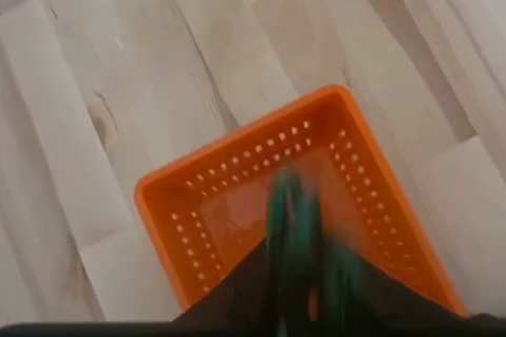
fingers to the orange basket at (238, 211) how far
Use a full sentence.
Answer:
The orange basket at (238, 211) sits 11.9 centimetres from the gripper's fingertips.
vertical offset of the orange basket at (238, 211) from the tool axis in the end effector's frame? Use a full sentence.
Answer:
The up/down offset of the orange basket at (238, 211) from the tool axis, in the gripper's own frame, is 3.5 centimetres down.
